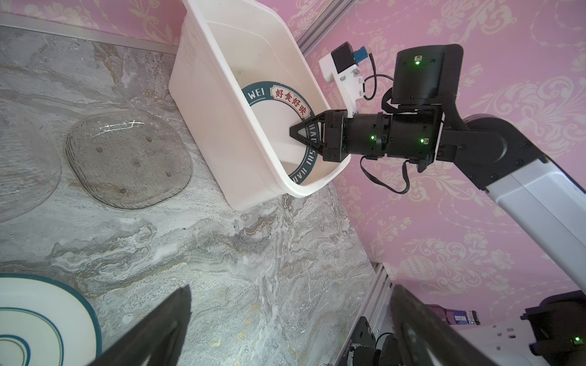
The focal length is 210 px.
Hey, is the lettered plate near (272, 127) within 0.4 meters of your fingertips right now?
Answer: yes
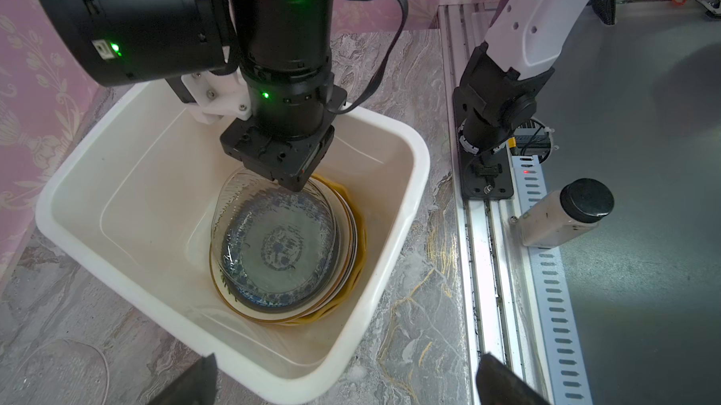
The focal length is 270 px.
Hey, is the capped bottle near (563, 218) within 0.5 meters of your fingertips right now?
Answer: yes
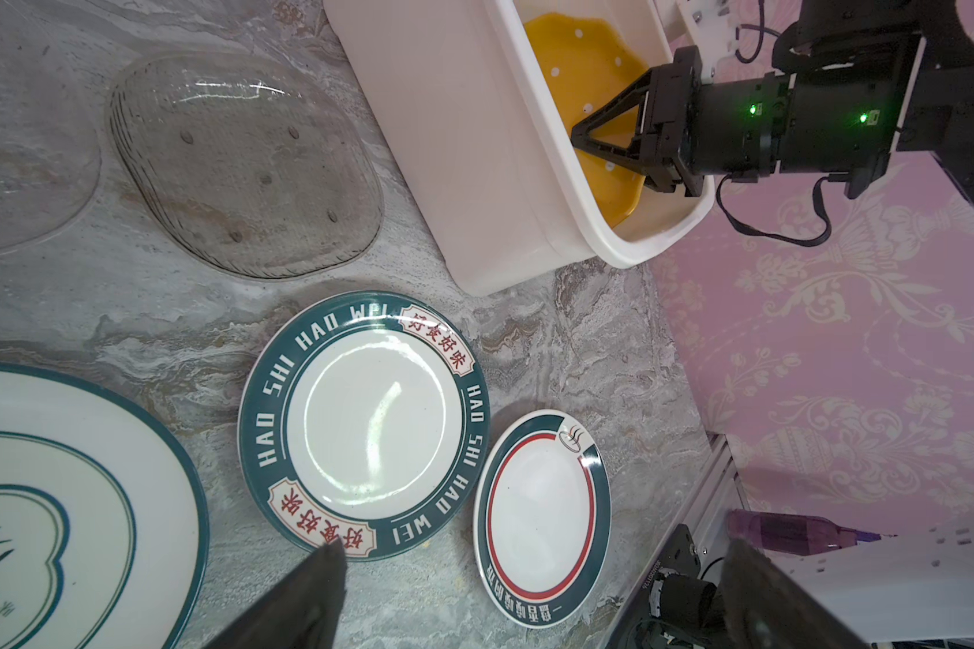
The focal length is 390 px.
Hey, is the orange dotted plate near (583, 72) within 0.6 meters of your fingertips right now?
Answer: yes
